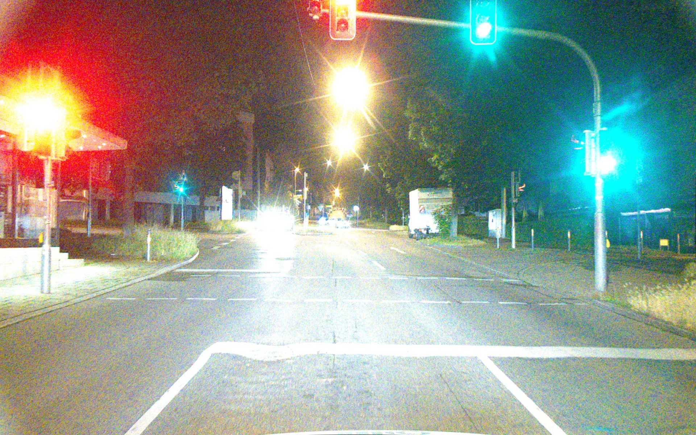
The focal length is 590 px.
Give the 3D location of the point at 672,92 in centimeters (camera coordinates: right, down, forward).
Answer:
(1787, -650, 3277)

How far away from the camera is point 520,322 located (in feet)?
27.7

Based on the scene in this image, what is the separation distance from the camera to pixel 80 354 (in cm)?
634

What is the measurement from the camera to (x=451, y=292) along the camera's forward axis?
11724 millimetres

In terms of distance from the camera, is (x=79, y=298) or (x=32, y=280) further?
(x=32, y=280)

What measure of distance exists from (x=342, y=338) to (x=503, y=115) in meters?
28.6

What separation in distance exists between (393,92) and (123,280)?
3655 cm

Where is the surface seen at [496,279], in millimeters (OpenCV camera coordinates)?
(3479, 1531, 14281)

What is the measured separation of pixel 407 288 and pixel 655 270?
716 centimetres

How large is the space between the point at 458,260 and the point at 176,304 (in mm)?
12472

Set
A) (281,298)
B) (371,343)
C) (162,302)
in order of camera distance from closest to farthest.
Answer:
(371,343)
(162,302)
(281,298)

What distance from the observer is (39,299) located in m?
9.86

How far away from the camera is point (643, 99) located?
35.8 meters

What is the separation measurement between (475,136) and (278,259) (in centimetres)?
1904

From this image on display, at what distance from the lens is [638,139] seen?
36489mm

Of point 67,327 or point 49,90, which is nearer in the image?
point 67,327

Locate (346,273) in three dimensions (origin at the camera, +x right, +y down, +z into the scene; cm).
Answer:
(-20, 148, 1533)

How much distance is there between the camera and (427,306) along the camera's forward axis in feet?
32.2

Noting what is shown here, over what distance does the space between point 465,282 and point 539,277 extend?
2.40 metres

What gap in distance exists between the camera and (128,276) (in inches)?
524

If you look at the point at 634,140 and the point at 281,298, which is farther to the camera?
the point at 634,140

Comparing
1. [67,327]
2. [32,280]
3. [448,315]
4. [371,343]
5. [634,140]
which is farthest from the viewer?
[634,140]

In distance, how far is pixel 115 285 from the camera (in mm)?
11886
